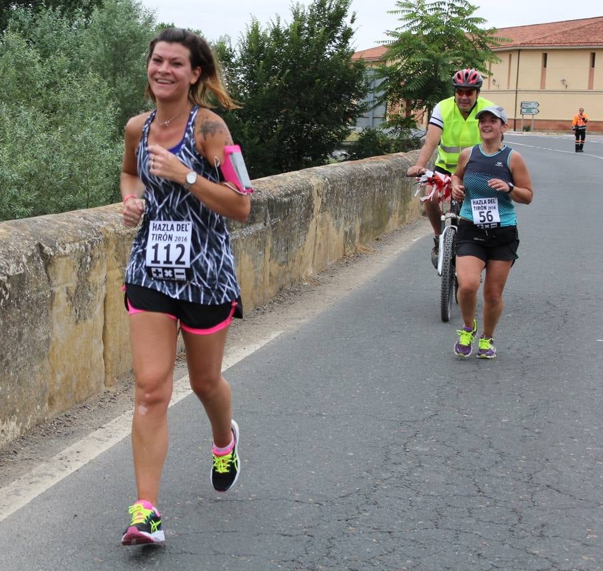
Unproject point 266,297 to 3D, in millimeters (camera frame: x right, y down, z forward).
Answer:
(-294, 99, 8791)

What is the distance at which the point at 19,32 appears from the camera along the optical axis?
2620 centimetres

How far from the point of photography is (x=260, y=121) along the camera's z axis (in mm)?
18890

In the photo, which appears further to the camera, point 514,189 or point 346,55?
point 346,55

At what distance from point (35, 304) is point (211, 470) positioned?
1.26m

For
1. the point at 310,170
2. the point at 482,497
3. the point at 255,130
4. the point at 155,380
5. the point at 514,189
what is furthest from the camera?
the point at 255,130

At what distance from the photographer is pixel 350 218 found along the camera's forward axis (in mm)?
11731

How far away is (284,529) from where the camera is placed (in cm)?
407

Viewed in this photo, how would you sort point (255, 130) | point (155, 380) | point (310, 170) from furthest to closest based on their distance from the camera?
point (255, 130) → point (310, 170) → point (155, 380)

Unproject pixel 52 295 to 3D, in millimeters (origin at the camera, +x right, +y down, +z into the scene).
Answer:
(-1279, 49, 5307)

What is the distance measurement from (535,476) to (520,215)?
12537 millimetres

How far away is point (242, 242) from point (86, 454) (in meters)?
3.40

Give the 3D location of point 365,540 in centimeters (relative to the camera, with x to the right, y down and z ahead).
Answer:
(25, 98, 397)

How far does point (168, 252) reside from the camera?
149 inches

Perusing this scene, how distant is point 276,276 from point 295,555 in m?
5.31

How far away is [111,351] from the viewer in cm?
603

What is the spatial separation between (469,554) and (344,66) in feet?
52.1

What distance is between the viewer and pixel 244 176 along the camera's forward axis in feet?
12.3

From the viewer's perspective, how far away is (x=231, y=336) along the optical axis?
7.58 meters

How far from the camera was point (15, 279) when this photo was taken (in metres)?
4.93

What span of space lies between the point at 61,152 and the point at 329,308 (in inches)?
290

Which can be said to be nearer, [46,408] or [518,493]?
[518,493]

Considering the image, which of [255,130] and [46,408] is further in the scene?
[255,130]
